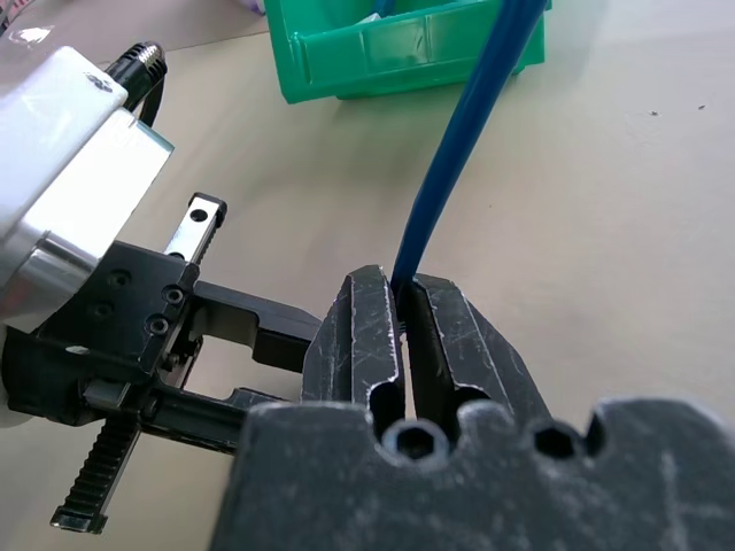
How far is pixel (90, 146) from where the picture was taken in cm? ~7.7 centimeters
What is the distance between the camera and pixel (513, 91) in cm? ~19.7 centimeters
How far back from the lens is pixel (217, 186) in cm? ~25.1 centimeters
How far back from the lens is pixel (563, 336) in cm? ~14.2 centimeters
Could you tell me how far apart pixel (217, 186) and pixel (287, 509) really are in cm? ~23.3 centimeters
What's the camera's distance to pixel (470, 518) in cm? ~4.2 centimeters
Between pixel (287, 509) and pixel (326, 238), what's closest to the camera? pixel (287, 509)
